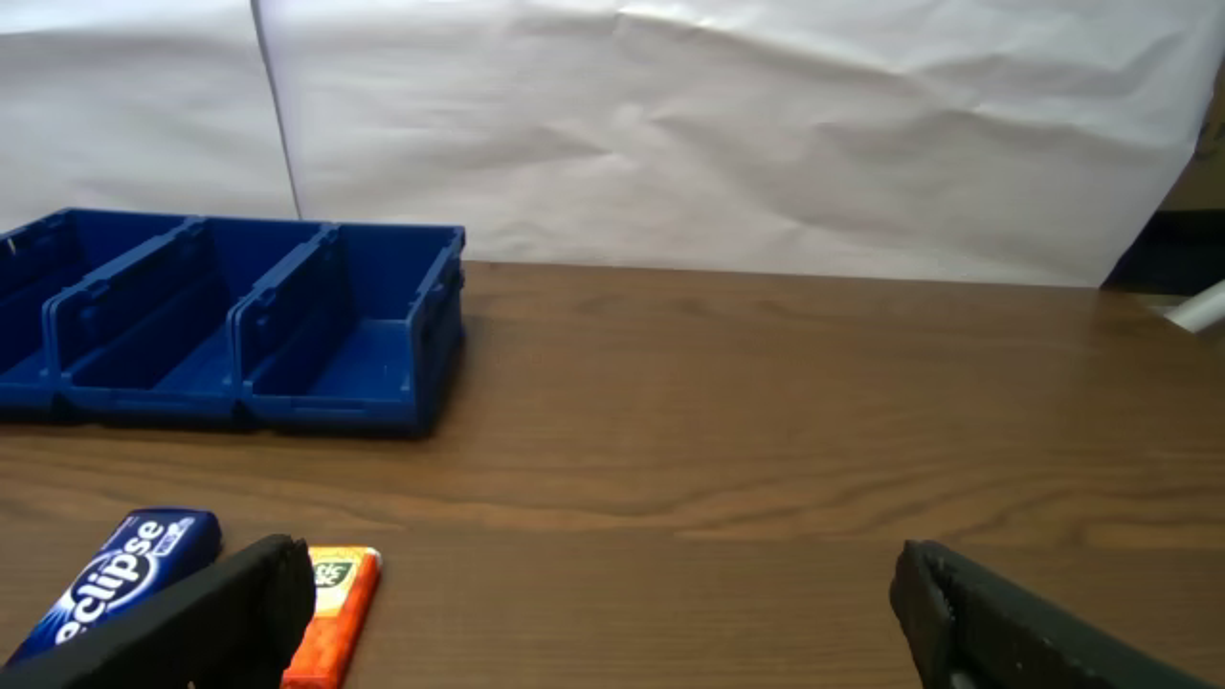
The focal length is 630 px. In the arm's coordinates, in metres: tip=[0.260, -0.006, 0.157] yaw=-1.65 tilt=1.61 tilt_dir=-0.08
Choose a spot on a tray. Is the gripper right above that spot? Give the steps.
Tray: at (232, 316)
Going straight down, the gripper lands: below the image
Error right in the image ≈ -0.205 m
Error up in the image ≈ 0.198 m
Image right, in the arm's axes = (cos(yaw), sin(yaw)) = (cos(-1.65), sin(-1.65)) = (-0.079, -0.997)
Image up, in the arm's axes = (-sin(yaw), cos(yaw)) = (0.997, -0.079)
Move = error right × image right + error up × image up = -0.205 × (-0.079, -0.997) + 0.198 × (0.997, -0.079) = (0.214, 0.189) m
Goal = tip + move = (0.260, -0.006) + (0.214, 0.189) = (0.474, 0.183) m
Length of the move = √(0.214² + 0.189²) = 0.286 m
Lined up (within 0.02 m)? 0.286 ≥ 0.02, so no
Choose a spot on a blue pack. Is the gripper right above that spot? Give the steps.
Blue pack: at (125, 577)
Going straight down, the gripper lands: below the image
Error right in the image ≈ -0.192 m
Error up in the image ≈ 0.078 m
Image right, in the arm's axes = (cos(yaw), sin(yaw)) = (cos(-1.65), sin(-1.65)) = (-0.079, -0.997)
Image up, in the arm's axes = (-sin(yaw), cos(yaw)) = (0.997, -0.079)
Move = error right × image right + error up × image up = -0.192 × (-0.079, -0.997) + 0.078 × (0.997, -0.079) = (0.093, 0.185) m
Goal = tip + move = (0.260, -0.006) + (0.093, 0.185) = (0.353, 0.179) m
Length of the move = √(0.093² + 0.185²) = 0.207 m
Lined up (within 0.02 m)? 0.207 ≥ 0.02, so no
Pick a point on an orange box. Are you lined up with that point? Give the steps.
Orange box: at (335, 582)
Going straight down, the gripper lands: below the image
Error right in the image ≈ -0.117 m
Error up in the image ≈ 0.093 m
Image right, in the arm's axes = (cos(yaw), sin(yaw)) = (cos(-1.65), sin(-1.65)) = (-0.079, -0.997)
Image up, in the arm's axes = (-sin(yaw), cos(yaw)) = (0.997, -0.079)
Move = error right × image right + error up × image up = -0.117 × (-0.079, -0.997) + 0.093 × (0.997, -0.079) = (0.102, 0.109) m
Goal = tip + move = (0.260, -0.006) + (0.102, 0.109) = (0.362, 0.103) m
Length of the move = √(0.102² + 0.109²) = 0.149 m
Lined up (within 0.02 m)? 0.149 ≥ 0.02, so no
